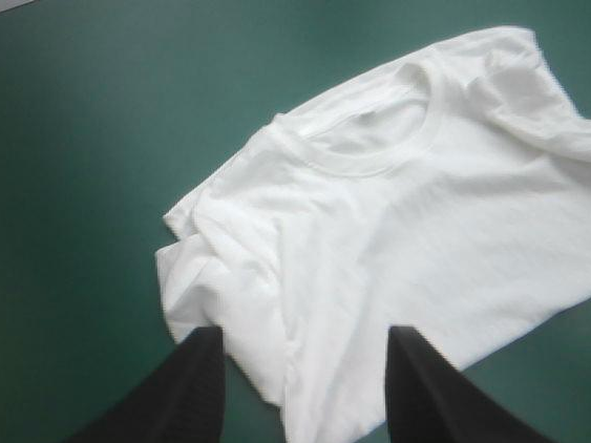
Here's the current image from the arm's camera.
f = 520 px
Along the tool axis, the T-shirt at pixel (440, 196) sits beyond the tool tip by 14 in.
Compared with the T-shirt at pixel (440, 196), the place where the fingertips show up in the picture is lower.
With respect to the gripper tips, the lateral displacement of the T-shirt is 5 in right.
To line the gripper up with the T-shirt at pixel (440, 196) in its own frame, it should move 5 in right and 3 in down.
